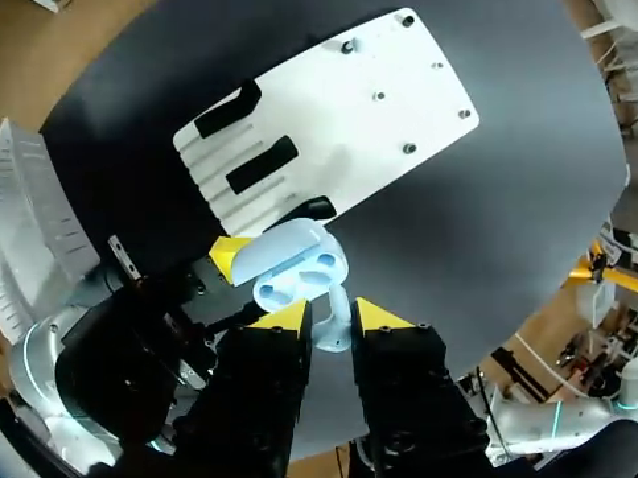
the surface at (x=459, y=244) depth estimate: 30 centimetres.
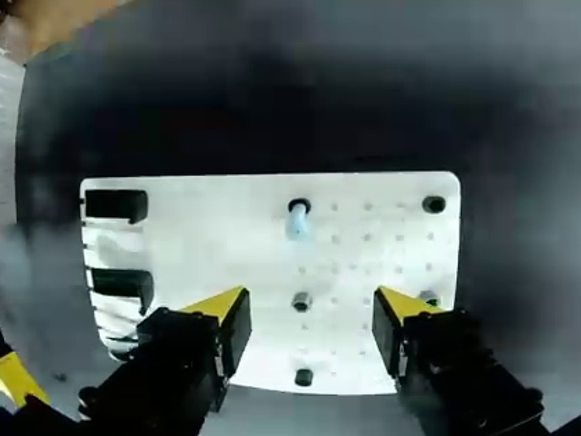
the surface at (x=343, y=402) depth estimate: 19 centimetres.
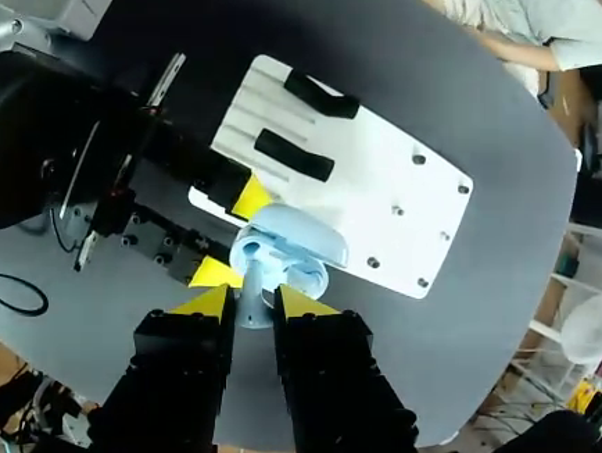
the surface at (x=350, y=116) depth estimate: 24 centimetres.
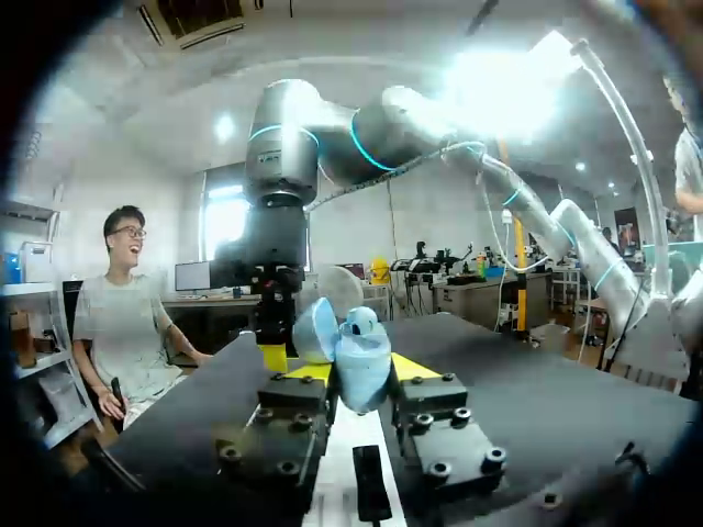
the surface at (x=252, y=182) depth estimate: 22 centimetres.
